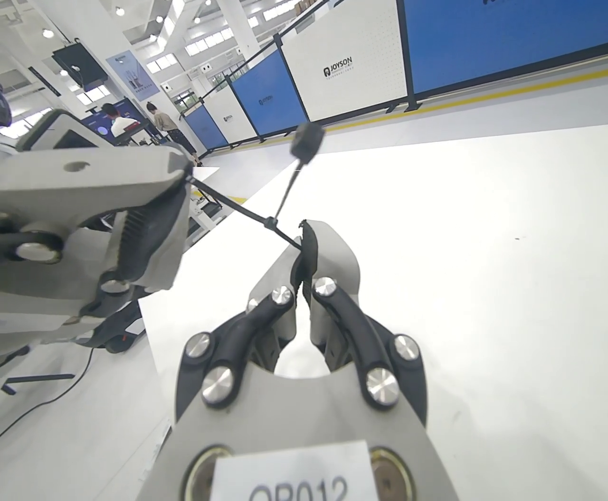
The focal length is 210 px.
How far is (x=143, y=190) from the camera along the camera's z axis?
7.1cm

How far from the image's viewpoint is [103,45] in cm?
250.9

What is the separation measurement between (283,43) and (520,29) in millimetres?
1888

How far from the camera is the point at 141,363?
1.39 metres

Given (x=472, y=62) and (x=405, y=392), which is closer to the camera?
(x=405, y=392)

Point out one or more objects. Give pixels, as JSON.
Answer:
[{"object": "zip tie", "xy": [246, 212]}]

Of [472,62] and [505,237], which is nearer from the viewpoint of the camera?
[505,237]

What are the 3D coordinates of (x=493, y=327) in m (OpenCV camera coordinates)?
(0.150, 0.078, 0.180)

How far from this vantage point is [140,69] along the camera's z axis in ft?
9.38

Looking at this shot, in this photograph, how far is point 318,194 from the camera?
44.1cm

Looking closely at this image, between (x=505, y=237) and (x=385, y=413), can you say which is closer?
(x=385, y=413)

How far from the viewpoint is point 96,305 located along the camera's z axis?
98 millimetres

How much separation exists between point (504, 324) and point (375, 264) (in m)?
0.13

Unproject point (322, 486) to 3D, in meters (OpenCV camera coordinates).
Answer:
(0.001, 0.050, 0.042)

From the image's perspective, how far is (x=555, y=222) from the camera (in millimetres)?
217

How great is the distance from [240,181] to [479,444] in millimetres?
2802

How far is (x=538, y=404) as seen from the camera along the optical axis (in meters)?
0.14

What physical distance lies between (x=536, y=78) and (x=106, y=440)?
3.37 m
